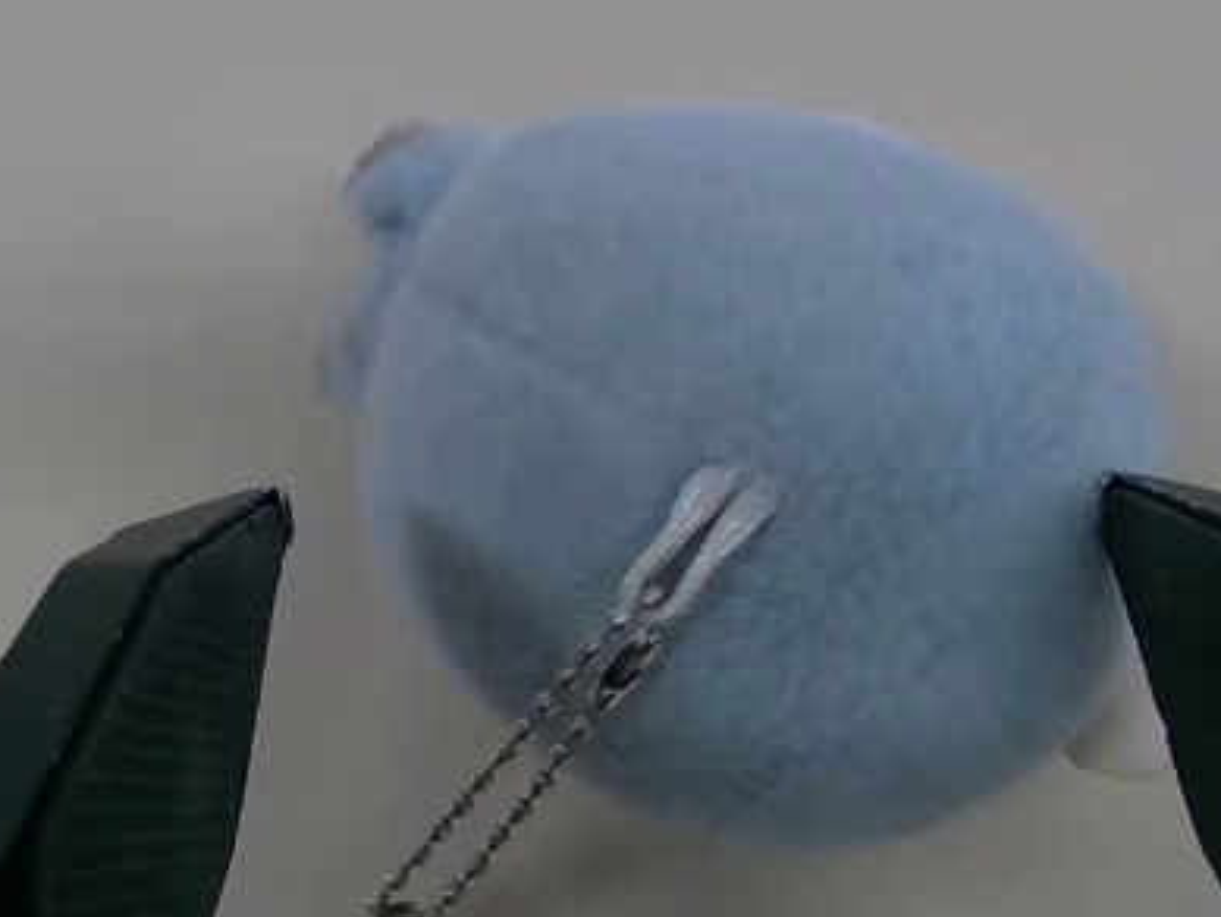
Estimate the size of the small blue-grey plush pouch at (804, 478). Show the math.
Actual size: about 6.4 cm
Edge pixels: (358, 425), (1097, 513)
Size in the image = sqrt((1097 - 358)^2 + (513 - 425)^2) = 744 px
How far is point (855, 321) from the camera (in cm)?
9.9
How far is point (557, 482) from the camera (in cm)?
10.0
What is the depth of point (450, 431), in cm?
10.5
